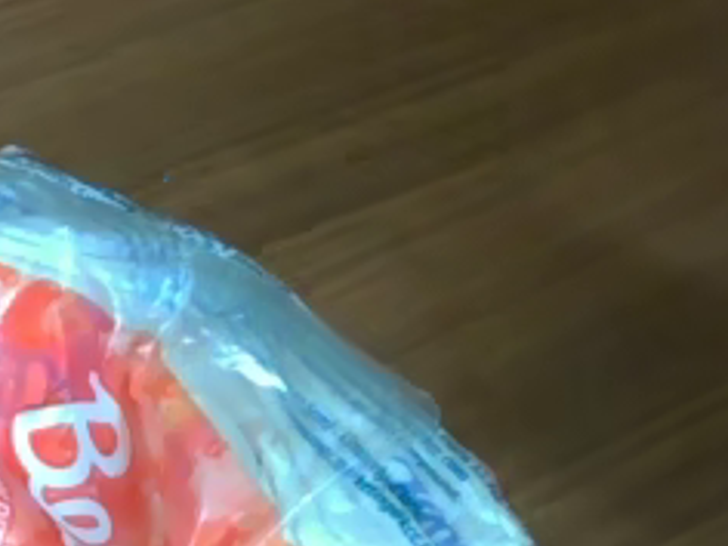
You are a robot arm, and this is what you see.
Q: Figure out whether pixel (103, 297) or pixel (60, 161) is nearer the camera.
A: pixel (103, 297)
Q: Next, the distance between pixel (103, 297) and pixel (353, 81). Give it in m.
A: 0.236 meters
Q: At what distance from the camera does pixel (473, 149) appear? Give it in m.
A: 0.309 meters
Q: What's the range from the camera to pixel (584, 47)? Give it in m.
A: 0.331 meters
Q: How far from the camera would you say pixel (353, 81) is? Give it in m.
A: 0.314 meters
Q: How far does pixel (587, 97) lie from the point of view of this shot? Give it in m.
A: 0.323 meters
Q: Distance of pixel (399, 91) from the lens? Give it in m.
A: 0.315 meters
